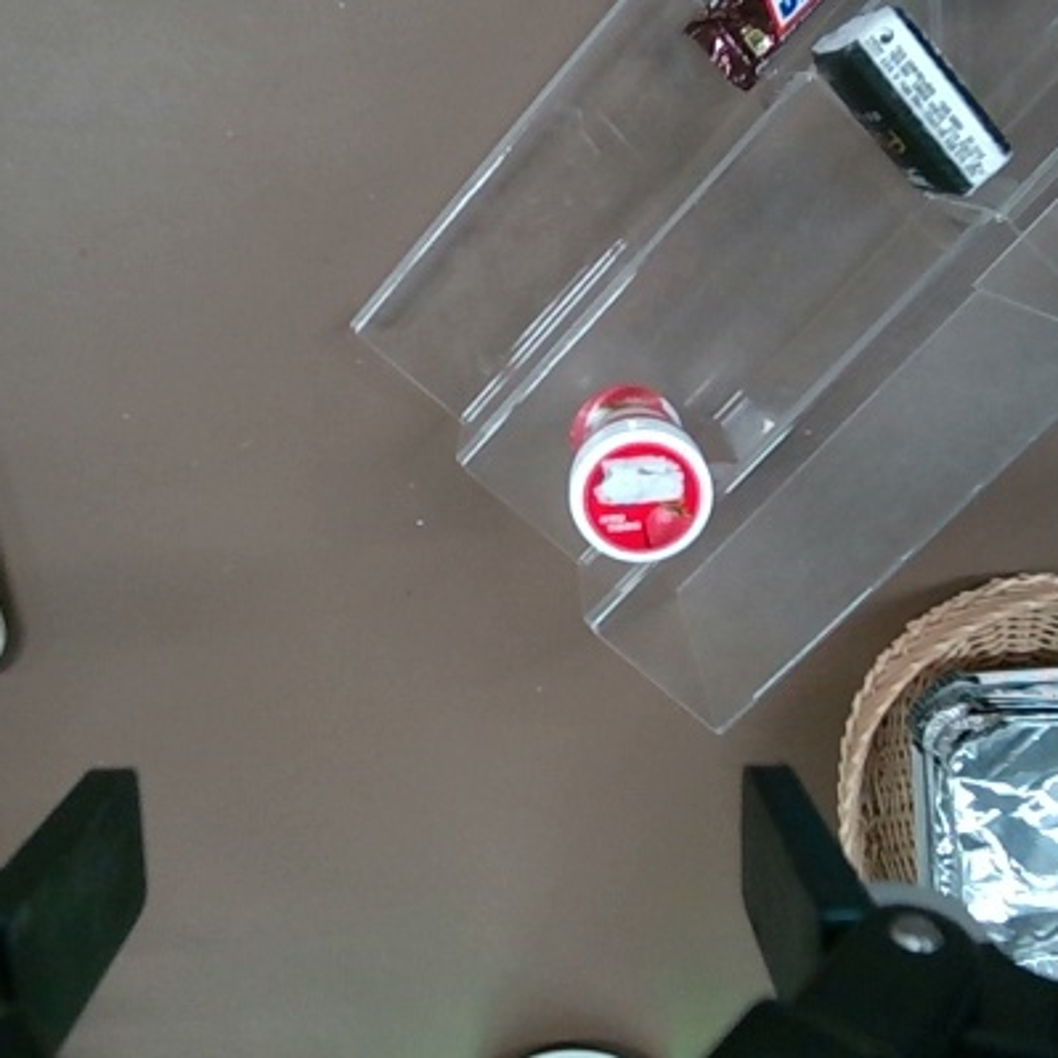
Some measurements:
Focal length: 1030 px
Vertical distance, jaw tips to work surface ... 40.8cm.
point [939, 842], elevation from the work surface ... 7.7cm.
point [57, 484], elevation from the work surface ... 0.0cm.
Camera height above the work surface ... 54.3cm.
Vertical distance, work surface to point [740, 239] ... 7.9cm.
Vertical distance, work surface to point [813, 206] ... 8.0cm.
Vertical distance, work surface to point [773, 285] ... 7.6cm.
